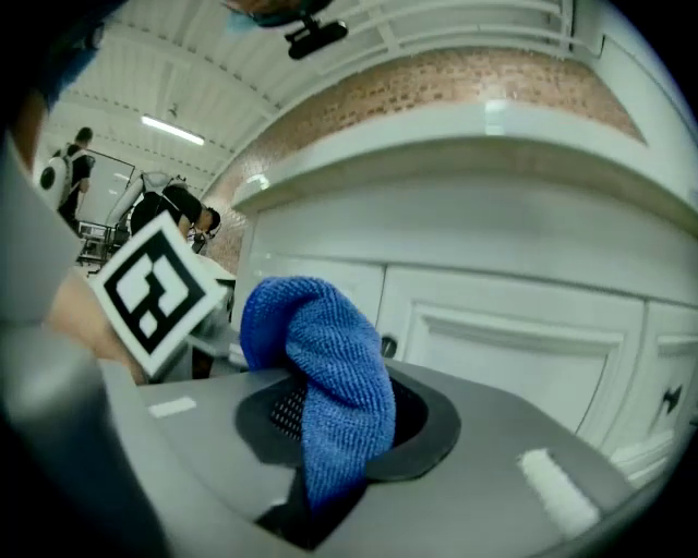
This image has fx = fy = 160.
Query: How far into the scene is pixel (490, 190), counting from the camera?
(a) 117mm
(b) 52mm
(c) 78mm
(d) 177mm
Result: (a)
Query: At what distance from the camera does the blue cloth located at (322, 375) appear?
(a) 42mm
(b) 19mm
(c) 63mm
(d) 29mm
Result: (c)
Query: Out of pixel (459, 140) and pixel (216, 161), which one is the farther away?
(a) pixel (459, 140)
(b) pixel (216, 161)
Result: (b)
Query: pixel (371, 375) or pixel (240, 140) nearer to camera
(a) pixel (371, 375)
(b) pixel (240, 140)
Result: (a)
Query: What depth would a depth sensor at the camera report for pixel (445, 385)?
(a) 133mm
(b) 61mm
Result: (b)
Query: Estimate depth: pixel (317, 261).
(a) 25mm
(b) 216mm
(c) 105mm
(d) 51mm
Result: (b)
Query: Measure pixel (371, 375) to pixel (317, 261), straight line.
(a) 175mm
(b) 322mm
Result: (a)
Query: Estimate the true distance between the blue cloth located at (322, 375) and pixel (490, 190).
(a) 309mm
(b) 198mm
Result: (b)
